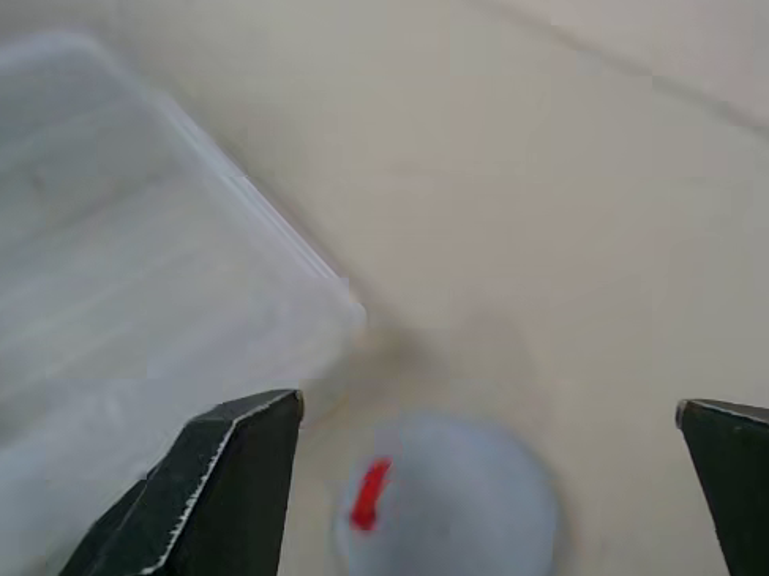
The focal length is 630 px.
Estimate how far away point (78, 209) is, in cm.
19.3
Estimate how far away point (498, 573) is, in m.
0.136
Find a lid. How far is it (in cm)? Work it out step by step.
Pixel: (447, 523)
Edges: (338, 508), (554, 549)
Span in pixels = √((554 - 338)² + (549 - 508)²) = 220 px
True span ≈ 4.9 cm
Depth = focal length · true span / span in pixels = 630 · 4.9 / 220 = 14.0 cm
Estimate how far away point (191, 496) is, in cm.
6.3
